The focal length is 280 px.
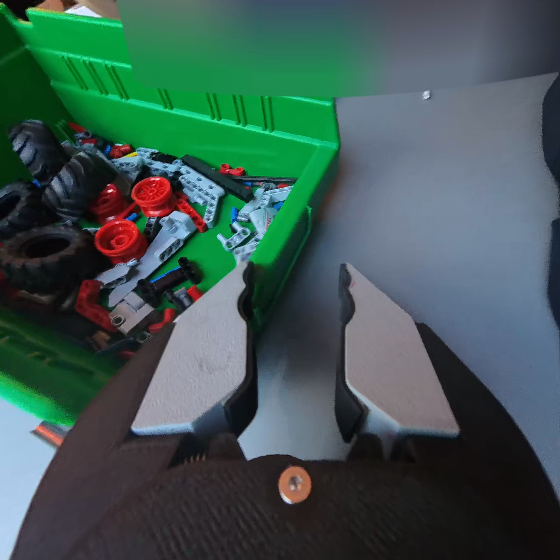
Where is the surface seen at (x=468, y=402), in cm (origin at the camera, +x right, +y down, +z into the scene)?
(4.6, 3.0, 6.4)

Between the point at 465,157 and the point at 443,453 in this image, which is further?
the point at 465,157

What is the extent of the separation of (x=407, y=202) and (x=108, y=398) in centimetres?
24.6

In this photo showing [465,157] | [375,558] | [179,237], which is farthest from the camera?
[465,157]

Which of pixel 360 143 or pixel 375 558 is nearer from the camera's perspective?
pixel 375 558

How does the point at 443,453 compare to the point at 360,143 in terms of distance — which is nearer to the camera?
the point at 443,453

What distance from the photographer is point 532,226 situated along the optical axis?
211mm

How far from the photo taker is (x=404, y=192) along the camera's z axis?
243 millimetres

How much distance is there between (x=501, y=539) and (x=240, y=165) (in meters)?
0.266

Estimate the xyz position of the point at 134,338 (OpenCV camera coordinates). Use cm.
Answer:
(-9.3, 3.8, 18.8)

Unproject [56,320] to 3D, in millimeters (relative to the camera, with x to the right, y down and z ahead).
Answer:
(-152, 28, 202)

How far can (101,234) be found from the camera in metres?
0.219

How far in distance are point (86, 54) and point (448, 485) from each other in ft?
1.125

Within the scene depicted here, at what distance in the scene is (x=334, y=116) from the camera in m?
0.187

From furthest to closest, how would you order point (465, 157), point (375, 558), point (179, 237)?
point (465, 157) > point (179, 237) > point (375, 558)

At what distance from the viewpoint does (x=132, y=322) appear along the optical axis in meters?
0.185

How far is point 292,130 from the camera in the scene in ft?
0.683

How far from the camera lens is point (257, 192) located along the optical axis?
24.5 centimetres

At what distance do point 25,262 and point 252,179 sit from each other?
16.8 cm

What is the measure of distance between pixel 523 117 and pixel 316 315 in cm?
30.8

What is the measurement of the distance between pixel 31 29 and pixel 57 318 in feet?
0.768

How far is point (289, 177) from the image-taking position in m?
0.239

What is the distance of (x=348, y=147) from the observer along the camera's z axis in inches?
11.02
